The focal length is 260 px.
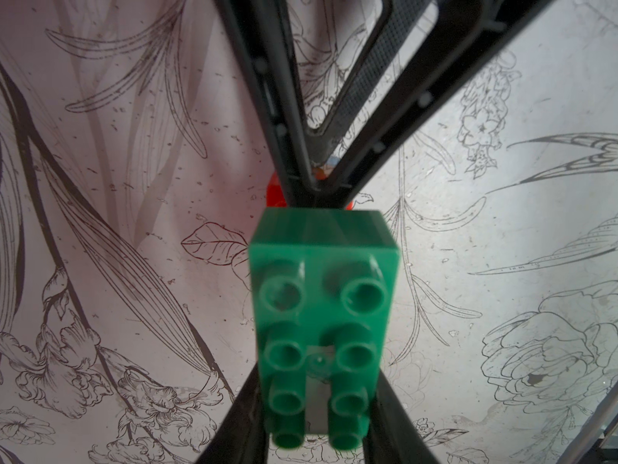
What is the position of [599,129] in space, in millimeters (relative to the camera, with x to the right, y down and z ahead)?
(159, -52, 135)

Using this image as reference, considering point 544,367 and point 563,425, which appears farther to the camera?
point 563,425

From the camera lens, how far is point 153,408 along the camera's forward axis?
237 millimetres

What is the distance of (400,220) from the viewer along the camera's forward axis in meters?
0.16

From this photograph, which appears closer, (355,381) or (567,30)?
(355,381)

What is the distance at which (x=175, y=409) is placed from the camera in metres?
0.24

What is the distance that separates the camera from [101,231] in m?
0.17

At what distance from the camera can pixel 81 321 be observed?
19.7 centimetres

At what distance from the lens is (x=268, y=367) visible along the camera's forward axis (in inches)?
2.54

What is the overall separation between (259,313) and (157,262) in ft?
0.48

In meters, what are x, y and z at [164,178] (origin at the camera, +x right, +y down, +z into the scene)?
(-0.082, -0.029, 0.151)

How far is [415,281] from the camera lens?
178mm

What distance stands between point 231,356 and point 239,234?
0.10 m

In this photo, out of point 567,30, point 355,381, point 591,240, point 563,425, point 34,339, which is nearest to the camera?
point 355,381

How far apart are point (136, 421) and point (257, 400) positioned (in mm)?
252

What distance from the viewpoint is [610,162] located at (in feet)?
0.47

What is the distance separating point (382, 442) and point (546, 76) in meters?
0.17

